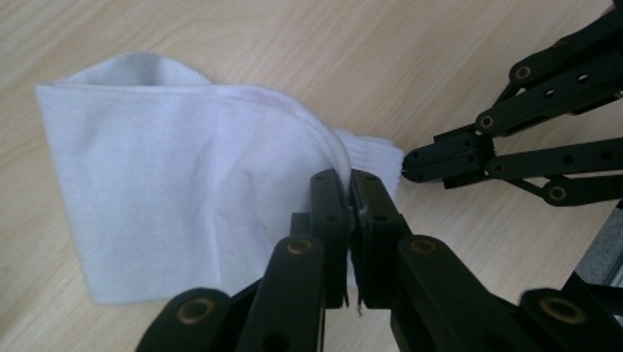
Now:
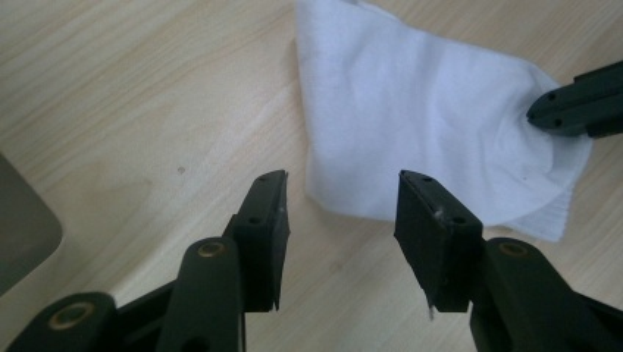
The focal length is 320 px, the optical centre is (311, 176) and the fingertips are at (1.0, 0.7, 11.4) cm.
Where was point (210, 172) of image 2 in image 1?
[40, 267]
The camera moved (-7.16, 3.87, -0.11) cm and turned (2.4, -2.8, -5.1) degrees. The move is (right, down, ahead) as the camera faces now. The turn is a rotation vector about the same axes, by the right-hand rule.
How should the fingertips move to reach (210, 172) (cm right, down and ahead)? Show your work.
Same point in image 1: (40, 267)
Lens distortion: small
With the camera's turn undone = (40, 267) rotated by (-2.4, 2.8, 5.1) degrees = (56, 255)
Shift in x = 56 - 210 = -154 px
Pixels from centre = 56 - 311 = -255 px
Depth = (focal length * move right - pixels from centre * move ahead) / shift = (320 * (-7.16) - (-255) * (-0.11)) / (-154) = (-2291.2 - 28.05) / (-154) = -2319.25 / (-154) = 15.1 cm
Right of the camera = (x - centre x) * depth / focal length = (210 - 311) * 15.1 / 320 = -4.8 cm
Down from the camera = (y - centre y) * depth / focal length = (172 - 176) * 15.1 / 320 = -0.2 cm
Offset = (right, down, depth) - fingertips = (-4.8, -0.2, 15.1) - (1.0, 0.7, 11.4) = (-5.8, -0.9, 3.7) cm
Would the fingertips close on that exact spot? no
